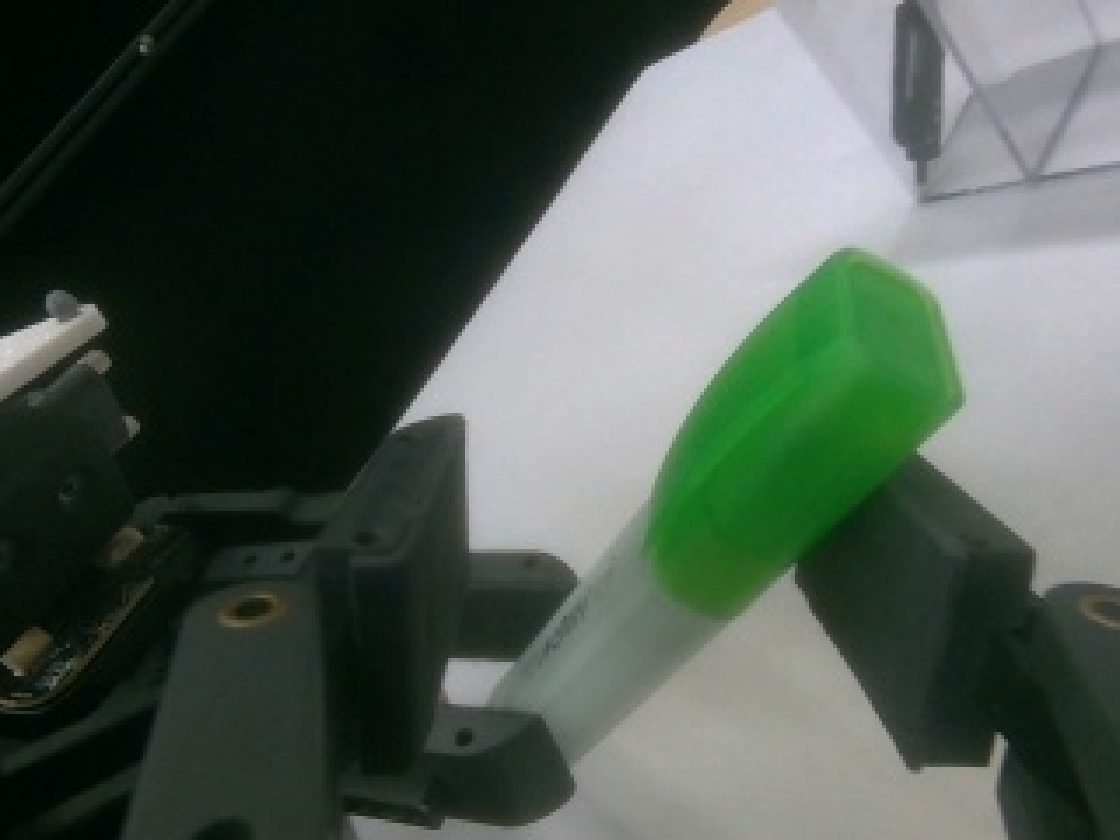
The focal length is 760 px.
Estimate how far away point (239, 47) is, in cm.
114.5
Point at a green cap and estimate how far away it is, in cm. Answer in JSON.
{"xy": [831, 393], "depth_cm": 7.1}
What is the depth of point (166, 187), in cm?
110.8
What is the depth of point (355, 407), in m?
1.255
